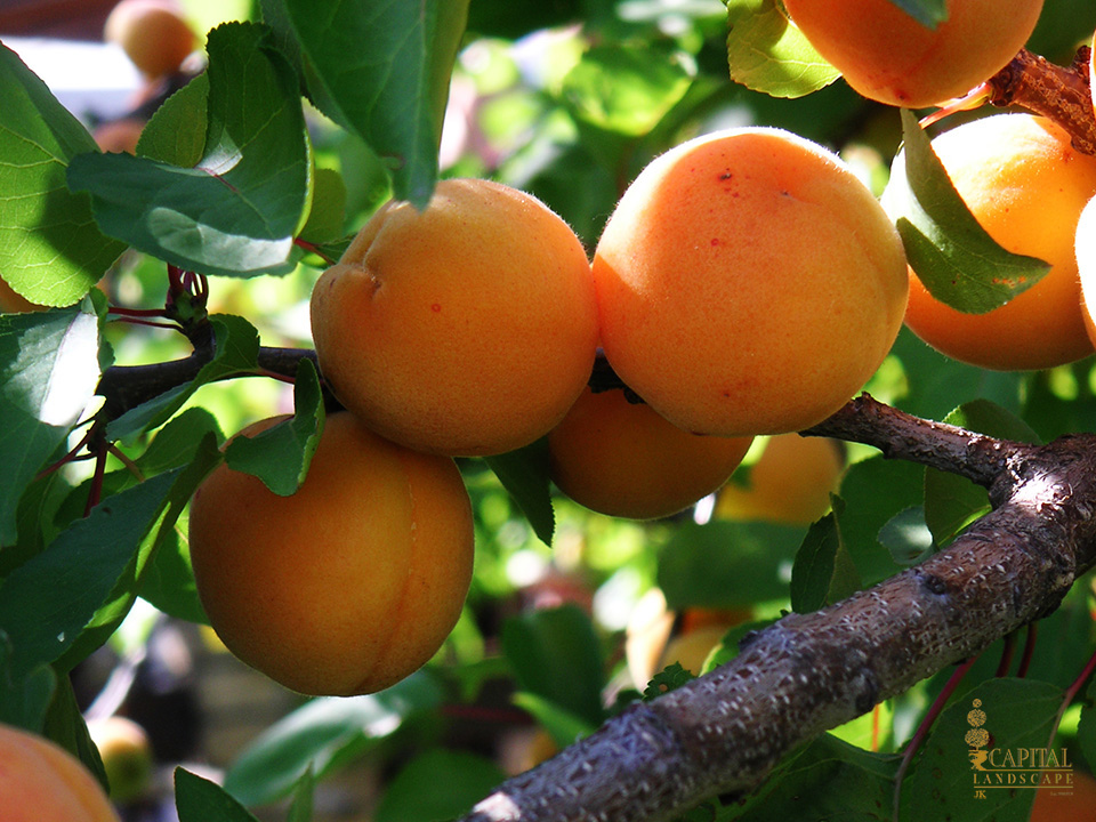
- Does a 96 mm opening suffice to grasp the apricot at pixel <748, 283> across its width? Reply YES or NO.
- YES
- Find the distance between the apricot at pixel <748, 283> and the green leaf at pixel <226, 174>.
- 83 mm
